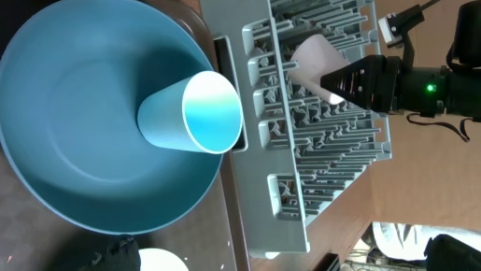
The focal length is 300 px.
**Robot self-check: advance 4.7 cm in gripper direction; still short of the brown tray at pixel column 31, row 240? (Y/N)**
Y.

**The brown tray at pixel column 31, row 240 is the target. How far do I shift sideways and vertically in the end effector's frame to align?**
Left 19.2 cm; down 9.6 cm.

